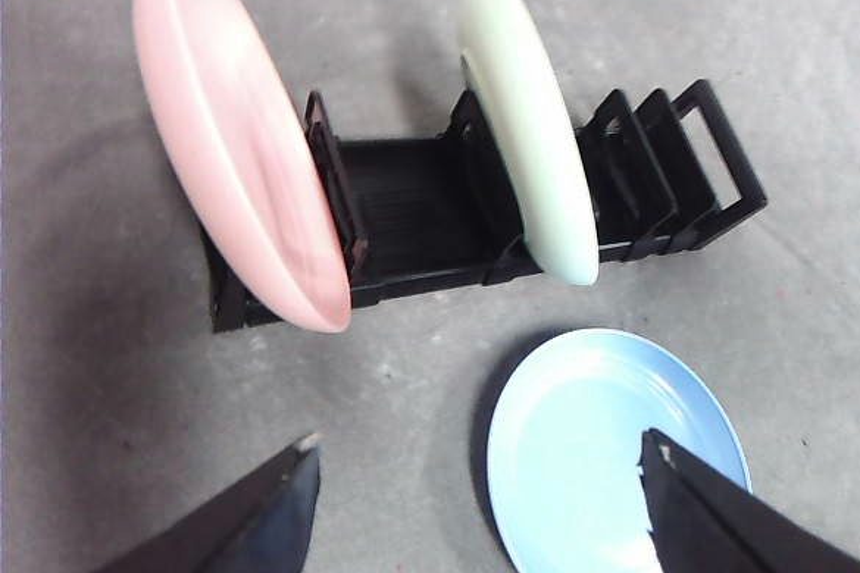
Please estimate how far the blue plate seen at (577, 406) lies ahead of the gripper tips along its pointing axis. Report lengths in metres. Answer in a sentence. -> In the gripper's forward direction, the gap from the tips to the blue plate seen at (577, 406) measures 0.305 m.
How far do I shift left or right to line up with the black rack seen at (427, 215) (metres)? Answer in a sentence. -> The horizontal offset in the image from the tool tip to the black rack seen at (427, 215) is 0.040 m to the left.
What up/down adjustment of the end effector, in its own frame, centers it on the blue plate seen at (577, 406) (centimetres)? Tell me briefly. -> The gripper should go 16.6 cm down.
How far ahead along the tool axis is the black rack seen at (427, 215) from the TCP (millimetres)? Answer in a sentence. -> Looking down the gripper's axis, the fingertips are behind the black rack seen at (427, 215) by 360 mm.
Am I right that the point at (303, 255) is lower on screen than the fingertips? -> No.
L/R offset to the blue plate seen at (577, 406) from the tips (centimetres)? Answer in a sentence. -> To be in line with the blue plate seen at (577, 406), the fingertips should slide 6.6 cm to the right.
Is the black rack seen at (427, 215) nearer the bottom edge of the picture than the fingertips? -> No.
